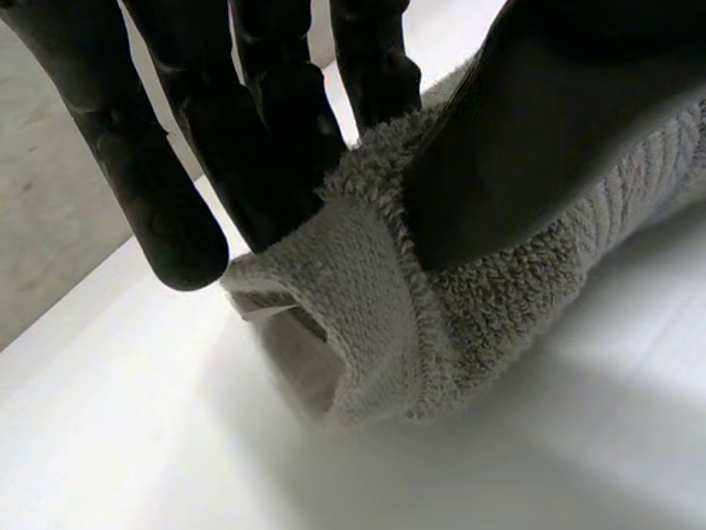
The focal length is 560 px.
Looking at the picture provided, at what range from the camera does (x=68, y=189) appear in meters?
0.55

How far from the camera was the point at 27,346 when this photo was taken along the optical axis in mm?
496

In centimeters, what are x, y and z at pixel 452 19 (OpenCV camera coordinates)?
(10.3, -25.4, 58.0)

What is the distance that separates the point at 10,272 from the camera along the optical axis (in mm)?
537

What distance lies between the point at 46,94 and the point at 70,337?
9.60 inches

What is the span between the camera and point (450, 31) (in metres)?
0.56

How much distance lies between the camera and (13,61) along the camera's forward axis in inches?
20.16

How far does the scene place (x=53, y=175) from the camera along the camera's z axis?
54.4 cm

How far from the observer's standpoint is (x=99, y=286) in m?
0.52

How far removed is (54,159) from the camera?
0.54 m

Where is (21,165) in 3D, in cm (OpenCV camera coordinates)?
(-31.7, -9.6, 52.8)

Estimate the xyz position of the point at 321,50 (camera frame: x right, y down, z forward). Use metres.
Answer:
(-0.038, -0.255, 0.666)

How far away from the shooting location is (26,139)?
527mm
